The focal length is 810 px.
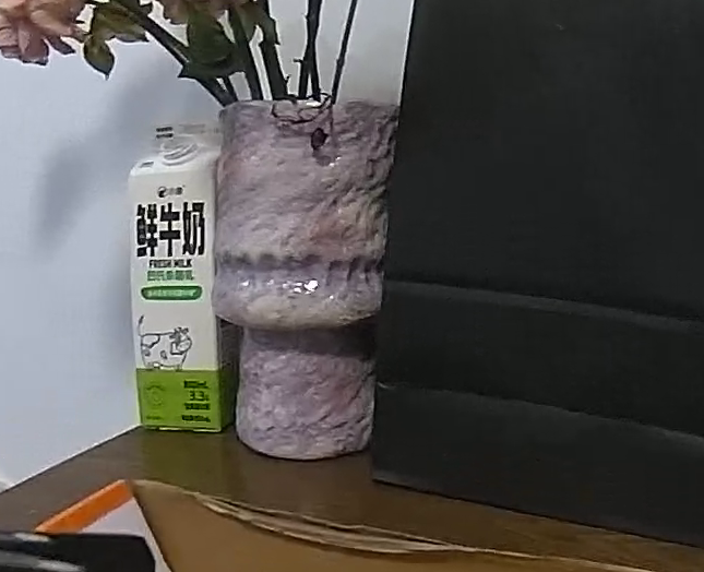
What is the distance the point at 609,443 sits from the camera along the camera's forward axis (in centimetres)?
43.3

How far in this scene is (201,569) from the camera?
1.072 ft

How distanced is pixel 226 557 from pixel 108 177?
53.4 centimetres

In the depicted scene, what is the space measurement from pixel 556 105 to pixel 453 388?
178 mm

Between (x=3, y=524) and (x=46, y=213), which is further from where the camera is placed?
(x=46, y=213)

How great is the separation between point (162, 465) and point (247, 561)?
0.836 ft

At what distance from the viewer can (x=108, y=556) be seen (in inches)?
6.39

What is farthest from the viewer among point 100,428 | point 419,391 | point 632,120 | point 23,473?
point 23,473

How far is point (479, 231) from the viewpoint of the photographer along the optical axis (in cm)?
47.0

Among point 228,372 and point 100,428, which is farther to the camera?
point 100,428

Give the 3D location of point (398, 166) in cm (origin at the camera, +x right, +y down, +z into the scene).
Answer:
(2.6, -7.3, 49.1)

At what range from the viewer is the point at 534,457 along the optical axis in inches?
18.01

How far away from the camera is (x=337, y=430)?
551 mm

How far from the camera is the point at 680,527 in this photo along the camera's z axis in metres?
0.413

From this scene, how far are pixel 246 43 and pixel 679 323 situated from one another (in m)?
0.315

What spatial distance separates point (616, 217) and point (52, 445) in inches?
26.96

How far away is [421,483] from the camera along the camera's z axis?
496mm

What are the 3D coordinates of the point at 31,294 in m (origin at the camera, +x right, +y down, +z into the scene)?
(-0.354, -0.010, 0.851)

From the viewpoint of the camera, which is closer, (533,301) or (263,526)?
(263,526)

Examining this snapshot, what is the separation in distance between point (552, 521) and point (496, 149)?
8.69 inches

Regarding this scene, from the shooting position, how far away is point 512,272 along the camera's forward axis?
0.461 m

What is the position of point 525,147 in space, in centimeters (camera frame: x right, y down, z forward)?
(9.4, -8.1, 45.2)

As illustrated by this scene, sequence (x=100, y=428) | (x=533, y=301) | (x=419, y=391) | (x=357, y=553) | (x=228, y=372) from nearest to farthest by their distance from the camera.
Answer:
(x=357, y=553)
(x=533, y=301)
(x=419, y=391)
(x=228, y=372)
(x=100, y=428)
